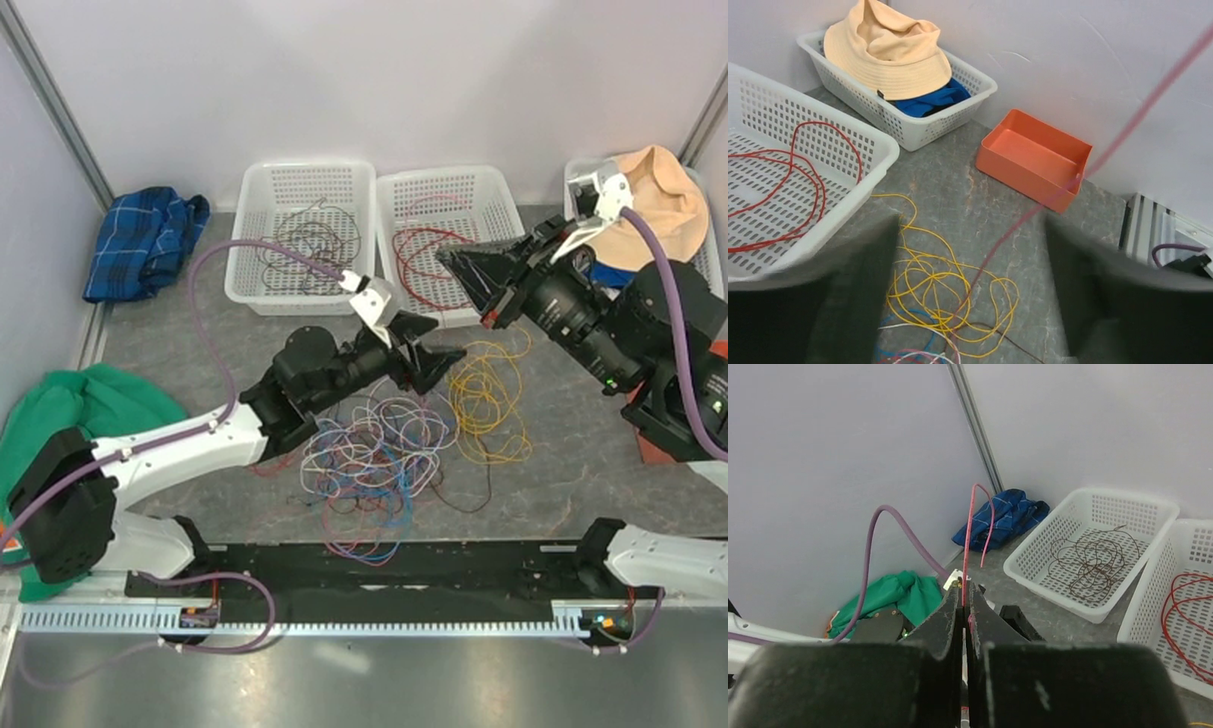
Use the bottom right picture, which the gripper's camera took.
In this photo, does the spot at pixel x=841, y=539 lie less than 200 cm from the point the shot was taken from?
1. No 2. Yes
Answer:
2
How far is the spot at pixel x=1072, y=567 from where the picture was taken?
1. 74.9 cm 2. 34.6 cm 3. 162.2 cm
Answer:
1
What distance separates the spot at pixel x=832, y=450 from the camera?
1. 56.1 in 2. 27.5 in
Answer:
2
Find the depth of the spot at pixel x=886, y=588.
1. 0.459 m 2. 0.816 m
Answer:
2
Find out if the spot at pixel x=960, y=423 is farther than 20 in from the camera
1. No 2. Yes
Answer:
2
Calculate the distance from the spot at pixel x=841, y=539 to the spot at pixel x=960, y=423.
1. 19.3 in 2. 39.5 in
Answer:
1
